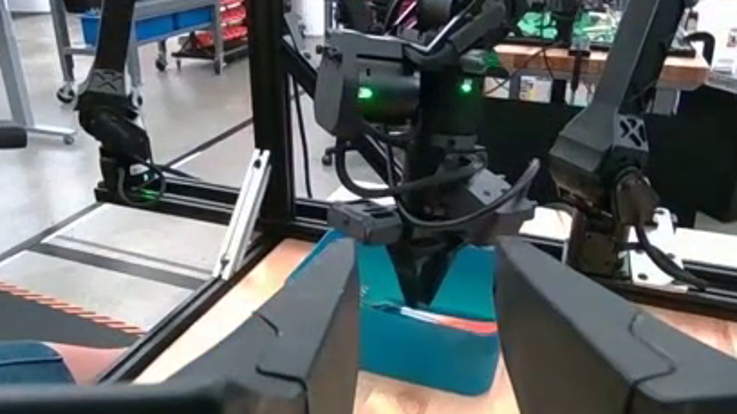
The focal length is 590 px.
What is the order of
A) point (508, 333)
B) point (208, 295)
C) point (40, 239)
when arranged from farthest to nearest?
point (40, 239), point (208, 295), point (508, 333)

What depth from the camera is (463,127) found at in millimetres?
448

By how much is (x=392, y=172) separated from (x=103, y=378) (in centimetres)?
29.2

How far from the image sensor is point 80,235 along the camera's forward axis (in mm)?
2427

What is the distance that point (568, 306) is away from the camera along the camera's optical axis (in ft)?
0.254

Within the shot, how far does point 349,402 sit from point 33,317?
2.113m

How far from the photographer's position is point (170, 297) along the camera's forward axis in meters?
2.006

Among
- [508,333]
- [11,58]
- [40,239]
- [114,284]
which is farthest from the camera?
[11,58]

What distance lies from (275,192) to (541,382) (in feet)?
2.027

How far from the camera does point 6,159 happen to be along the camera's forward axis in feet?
10.607

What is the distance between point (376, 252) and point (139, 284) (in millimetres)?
1704

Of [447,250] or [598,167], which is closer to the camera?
[447,250]

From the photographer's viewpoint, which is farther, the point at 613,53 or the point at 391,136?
the point at 613,53

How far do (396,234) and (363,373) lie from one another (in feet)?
0.448

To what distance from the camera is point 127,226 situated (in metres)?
2.496

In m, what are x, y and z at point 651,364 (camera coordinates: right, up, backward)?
(0.030, -0.017, -0.063)

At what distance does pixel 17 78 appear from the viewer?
3.491 metres

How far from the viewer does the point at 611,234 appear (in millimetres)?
584

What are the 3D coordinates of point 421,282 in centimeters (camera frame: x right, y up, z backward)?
(4.3, -6.1, -48.7)

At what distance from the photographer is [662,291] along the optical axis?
23.13 inches

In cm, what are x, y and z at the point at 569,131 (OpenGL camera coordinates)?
(19.4, 7.3, -56.4)

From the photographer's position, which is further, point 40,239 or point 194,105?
point 194,105

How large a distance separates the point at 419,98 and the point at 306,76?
24.0 centimetres
